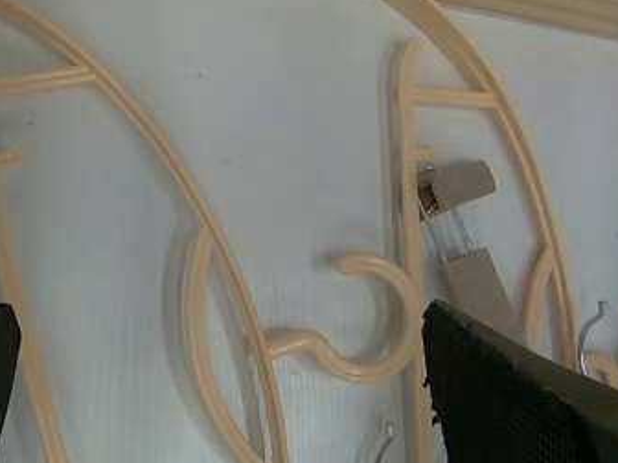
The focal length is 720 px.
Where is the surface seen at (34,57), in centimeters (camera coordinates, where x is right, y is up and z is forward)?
(-13.2, 8.4, 33.0)

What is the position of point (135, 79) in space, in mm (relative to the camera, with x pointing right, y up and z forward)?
(-87, 76, 351)

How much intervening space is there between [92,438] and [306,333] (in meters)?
0.12

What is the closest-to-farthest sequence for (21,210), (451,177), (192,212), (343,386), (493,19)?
(21,210)
(192,212)
(343,386)
(451,177)
(493,19)

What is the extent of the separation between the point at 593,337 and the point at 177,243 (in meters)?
0.26

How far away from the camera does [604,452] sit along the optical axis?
8.3 cm

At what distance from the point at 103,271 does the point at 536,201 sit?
255 mm

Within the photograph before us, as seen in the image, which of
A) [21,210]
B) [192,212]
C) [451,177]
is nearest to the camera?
[21,210]

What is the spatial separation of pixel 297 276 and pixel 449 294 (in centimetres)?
9.1

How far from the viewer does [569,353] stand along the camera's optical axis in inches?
17.23

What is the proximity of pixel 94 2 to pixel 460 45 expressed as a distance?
0.680ft

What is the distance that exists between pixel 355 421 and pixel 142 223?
0.496 feet

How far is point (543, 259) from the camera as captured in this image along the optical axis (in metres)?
0.44

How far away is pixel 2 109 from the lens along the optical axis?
321 millimetres

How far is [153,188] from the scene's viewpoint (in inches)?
13.71

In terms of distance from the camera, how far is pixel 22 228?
12.60 inches

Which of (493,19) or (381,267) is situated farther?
(493,19)

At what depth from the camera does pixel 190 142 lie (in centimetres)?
35.9

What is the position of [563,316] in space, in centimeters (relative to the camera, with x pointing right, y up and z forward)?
(14.6, -5.0, 43.9)

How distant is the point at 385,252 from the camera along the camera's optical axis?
0.40 meters

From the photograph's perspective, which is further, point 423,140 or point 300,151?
point 423,140

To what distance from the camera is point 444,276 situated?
1.340 feet

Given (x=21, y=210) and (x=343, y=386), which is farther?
(x=343, y=386)
